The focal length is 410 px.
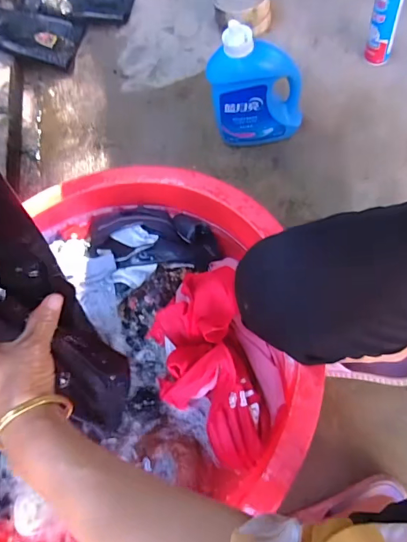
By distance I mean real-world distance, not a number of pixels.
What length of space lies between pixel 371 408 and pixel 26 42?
1447mm

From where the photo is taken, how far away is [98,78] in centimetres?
128.0

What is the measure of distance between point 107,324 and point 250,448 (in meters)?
0.33

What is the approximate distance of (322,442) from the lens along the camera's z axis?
73.3cm

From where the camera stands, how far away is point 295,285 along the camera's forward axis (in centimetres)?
32.3

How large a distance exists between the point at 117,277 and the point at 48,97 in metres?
0.78

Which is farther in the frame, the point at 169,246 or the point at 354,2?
the point at 354,2

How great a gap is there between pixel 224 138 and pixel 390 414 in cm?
72.4

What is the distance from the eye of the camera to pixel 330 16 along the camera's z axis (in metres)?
1.17

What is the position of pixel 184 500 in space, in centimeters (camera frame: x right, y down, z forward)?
(-0.9, 14.4, 26.9)

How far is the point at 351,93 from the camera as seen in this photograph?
1.03 metres

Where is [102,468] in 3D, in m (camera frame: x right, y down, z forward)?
(-0.065, 0.132, 0.293)

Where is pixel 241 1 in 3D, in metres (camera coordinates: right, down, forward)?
(0.119, -0.766, 1.129)

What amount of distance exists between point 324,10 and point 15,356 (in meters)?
1.28

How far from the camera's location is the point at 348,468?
0.71m

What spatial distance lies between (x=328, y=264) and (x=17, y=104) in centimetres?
121.3

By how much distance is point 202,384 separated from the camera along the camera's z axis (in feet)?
2.12

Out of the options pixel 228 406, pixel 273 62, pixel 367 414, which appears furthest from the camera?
pixel 273 62

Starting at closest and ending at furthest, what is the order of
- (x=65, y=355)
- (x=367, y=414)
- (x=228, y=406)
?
(x=65, y=355) < (x=228, y=406) < (x=367, y=414)

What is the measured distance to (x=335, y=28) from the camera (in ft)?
3.87

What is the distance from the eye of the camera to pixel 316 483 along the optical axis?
27.84 inches

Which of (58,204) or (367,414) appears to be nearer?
(367,414)

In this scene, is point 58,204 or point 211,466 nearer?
point 211,466
